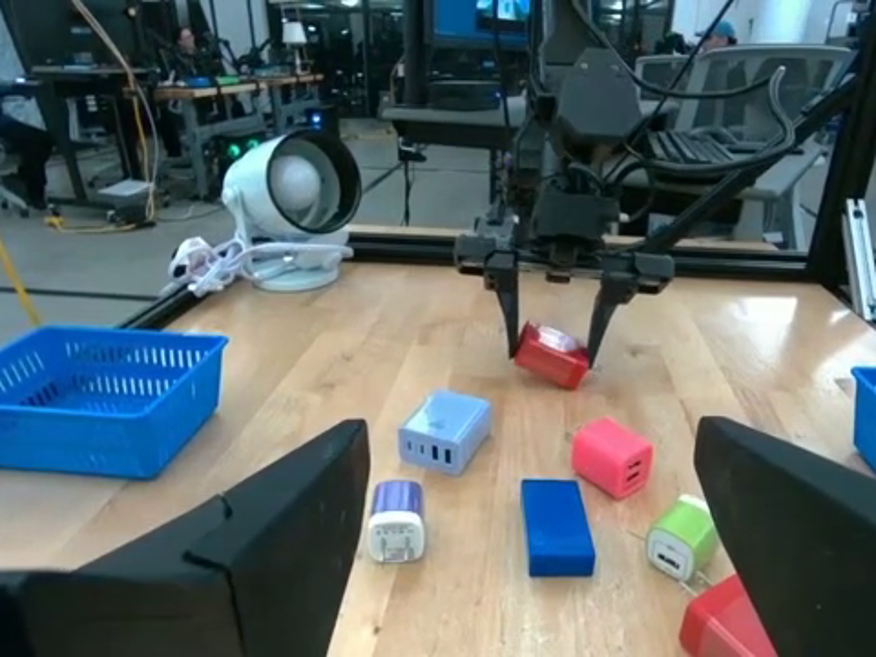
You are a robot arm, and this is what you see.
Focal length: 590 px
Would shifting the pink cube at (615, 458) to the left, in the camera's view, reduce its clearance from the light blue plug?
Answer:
yes
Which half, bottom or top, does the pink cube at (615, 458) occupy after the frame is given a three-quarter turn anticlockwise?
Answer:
bottom
